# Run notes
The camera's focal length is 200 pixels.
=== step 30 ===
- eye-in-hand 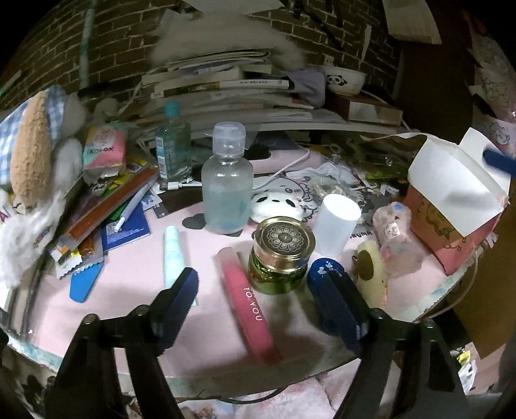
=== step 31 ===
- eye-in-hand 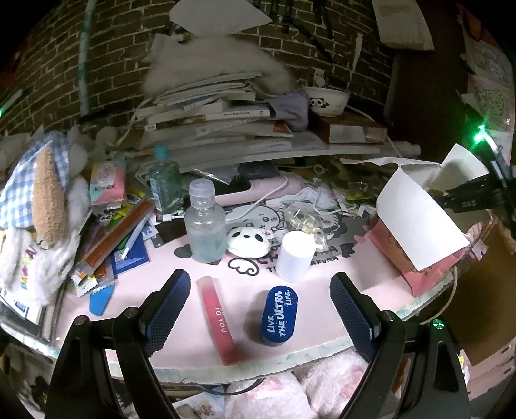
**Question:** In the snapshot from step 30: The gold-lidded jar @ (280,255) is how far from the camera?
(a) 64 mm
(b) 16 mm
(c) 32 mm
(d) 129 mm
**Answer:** d

